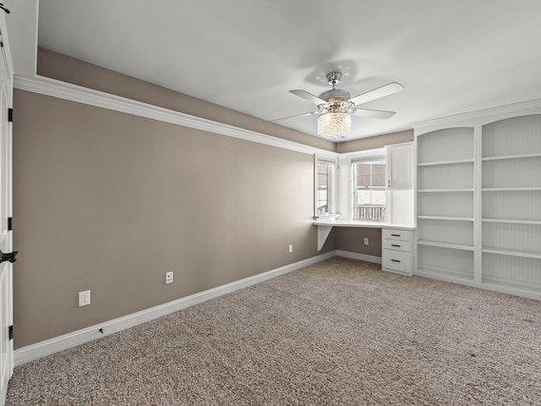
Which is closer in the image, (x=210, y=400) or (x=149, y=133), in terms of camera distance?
(x=210, y=400)

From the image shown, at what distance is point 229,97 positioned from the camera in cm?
331

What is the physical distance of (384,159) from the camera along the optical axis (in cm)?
525

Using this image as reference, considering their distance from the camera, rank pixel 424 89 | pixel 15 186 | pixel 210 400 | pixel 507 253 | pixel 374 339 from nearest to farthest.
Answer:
pixel 210 400
pixel 15 186
pixel 374 339
pixel 424 89
pixel 507 253

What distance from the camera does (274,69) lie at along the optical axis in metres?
2.61

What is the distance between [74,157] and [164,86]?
3.86 feet

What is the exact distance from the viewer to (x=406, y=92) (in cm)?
315

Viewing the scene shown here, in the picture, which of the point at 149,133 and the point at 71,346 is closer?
the point at 71,346

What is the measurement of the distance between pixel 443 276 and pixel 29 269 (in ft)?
16.2

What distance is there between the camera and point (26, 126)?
2.14m

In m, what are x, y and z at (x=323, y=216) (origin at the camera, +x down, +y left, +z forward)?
(0.25, -1.02, 5.35)

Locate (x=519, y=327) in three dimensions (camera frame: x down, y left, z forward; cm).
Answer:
(122, -243, 274)

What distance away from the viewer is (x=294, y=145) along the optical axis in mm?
4692

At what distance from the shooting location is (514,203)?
3765 millimetres

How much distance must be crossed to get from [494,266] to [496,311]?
110 cm

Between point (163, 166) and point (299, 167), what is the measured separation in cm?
250

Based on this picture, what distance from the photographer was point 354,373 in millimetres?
2029

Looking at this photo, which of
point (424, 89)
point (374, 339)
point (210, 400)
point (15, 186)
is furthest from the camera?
point (424, 89)

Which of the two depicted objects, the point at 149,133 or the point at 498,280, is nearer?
the point at 149,133

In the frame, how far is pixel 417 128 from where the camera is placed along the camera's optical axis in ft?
14.5

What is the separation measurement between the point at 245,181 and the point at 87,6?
2.45 metres

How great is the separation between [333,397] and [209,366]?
92 centimetres

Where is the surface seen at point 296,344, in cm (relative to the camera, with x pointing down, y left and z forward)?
(122, -22, 241)
